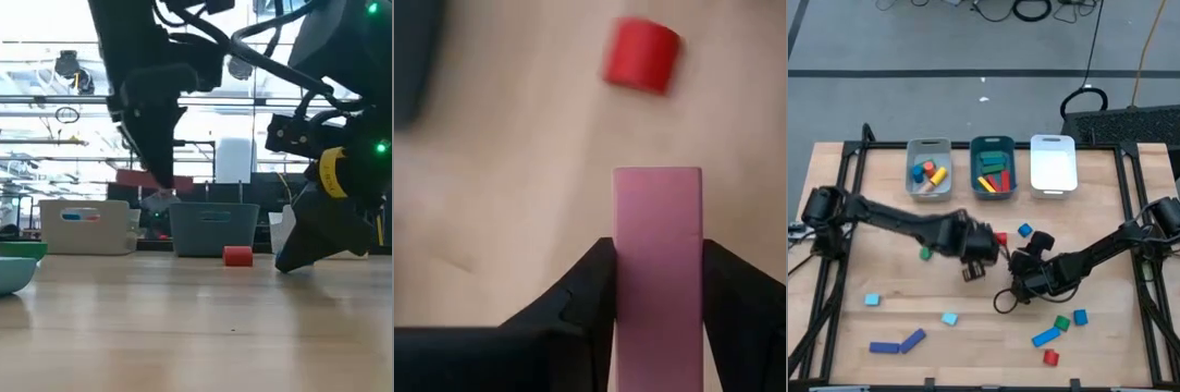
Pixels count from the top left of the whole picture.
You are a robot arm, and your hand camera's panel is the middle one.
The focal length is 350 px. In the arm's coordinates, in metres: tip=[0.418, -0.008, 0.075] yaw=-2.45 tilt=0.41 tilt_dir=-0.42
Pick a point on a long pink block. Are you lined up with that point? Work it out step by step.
Long pink block: at (659, 262)
Going straight down, the gripper lands at: (654, 261)
Error right in the image ≈ 0.003 m
Error up in the image ≈ 0.003 m
Image right, in the arm's axes = (cos(yaw), sin(yaw)) = (cos(-2.45), sin(-2.45)) = (-0.770, -0.638)
Image up, in the arm's axes = (-sin(yaw), cos(yaw)) = (0.638, -0.770)
Move = error right · image right + error up · image up = 0.003 · (-0.770, -0.638) + 0.003 · (0.638, -0.770) = (0.000, -0.004) m
Target = tip + move = (0.418, -0.008) + (0.000, -0.004) = (0.418, -0.012) m
Distance to move = √(0.000² + (-0.004)²) = 0.004 m
Lined up (within 0.02 m)? 0.004 < 0.02, so yes
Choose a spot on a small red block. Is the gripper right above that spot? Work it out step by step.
Small red block: at (641, 55)
Going straight down, the gripper lands at: (654, 261)
Error right in the image ≈ -0.012 m
Error up in the image ≈ 0.089 m
Image right, in the arm's axes = (cos(yaw), sin(yaw)) = (cos(-2.45), sin(-2.45)) = (-0.770, -0.638)
Image up, in the arm's axes = (-sin(yaw), cos(yaw)) = (0.638, -0.770)
Move = error right · image right + error up · image up = -0.012 · (-0.770, -0.638) + 0.089 · (0.638, -0.770) = (0.066, -0.061) m
Target = tip + move = (0.418, -0.008) + (0.066, -0.061) = (0.484, -0.069) m
Distance to move = √(0.066² + (-0.061)²) = 0.090 m
Lined up (within 0.02 m)? 0.090 ≥ 0.02, so no
